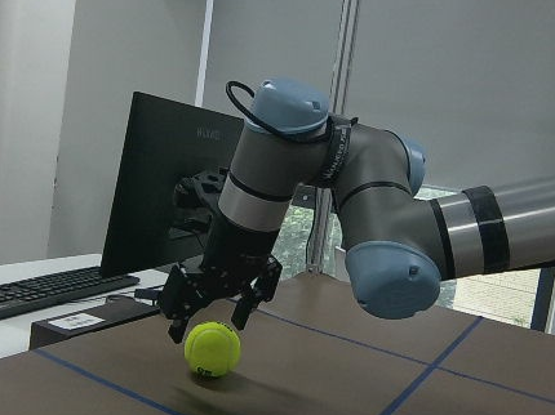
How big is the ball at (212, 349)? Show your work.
Actual size ≈ 6.5 cm
Opposite edges: (212, 321), (212, 376)
Size in pixels = 376 - 321 = 55 px
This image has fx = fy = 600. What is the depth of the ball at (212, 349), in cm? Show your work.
Distance from the camera = focal length × actual size / size in pixels = 600 × 6.5 / 55 = 70.9 cm
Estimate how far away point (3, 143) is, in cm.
230.9
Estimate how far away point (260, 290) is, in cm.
71.9
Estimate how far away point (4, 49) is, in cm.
229.4
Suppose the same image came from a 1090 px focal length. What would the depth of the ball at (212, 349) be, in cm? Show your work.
Distance from the camera = focal length × actual size / size in pixels = 1090 × 6.5 / 55 = 128.8 cm
